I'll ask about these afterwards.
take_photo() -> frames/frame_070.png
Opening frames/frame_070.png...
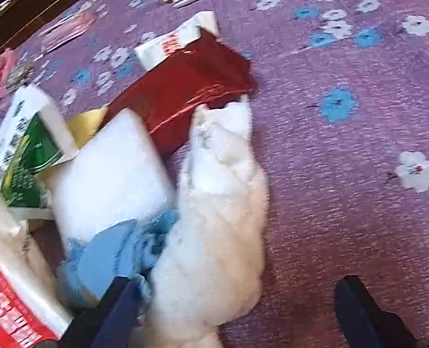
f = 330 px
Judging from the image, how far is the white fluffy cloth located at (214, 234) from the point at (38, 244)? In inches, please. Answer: around 6.5 inches
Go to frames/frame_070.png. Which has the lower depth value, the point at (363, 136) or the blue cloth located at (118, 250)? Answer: the blue cloth located at (118, 250)
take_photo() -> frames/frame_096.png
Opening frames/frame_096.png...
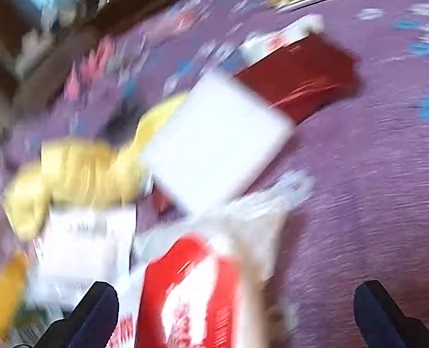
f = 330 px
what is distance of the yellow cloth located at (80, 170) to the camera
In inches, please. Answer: around 8.5 inches
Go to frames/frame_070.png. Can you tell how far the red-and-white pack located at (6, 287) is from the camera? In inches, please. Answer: around 4.9 inches
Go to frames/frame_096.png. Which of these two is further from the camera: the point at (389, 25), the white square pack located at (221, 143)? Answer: the point at (389, 25)
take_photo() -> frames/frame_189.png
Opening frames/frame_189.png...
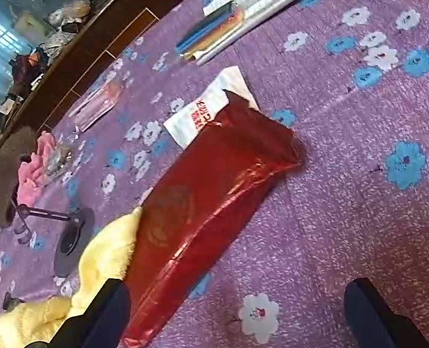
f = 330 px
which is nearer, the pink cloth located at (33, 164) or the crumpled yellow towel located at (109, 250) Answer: the crumpled yellow towel
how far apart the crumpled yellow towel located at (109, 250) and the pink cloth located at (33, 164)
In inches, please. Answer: around 18.4 inches
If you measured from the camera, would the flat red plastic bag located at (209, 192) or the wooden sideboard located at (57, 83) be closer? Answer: the flat red plastic bag
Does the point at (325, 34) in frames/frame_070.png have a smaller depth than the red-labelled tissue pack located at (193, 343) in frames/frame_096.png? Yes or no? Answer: no
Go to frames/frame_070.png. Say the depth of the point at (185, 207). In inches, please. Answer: around 5.3 inches
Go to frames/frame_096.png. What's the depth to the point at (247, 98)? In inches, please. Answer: around 7.6 inches
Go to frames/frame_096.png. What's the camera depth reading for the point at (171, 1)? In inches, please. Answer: around 43.2 inches
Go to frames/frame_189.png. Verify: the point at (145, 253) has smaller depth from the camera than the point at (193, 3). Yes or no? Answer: yes
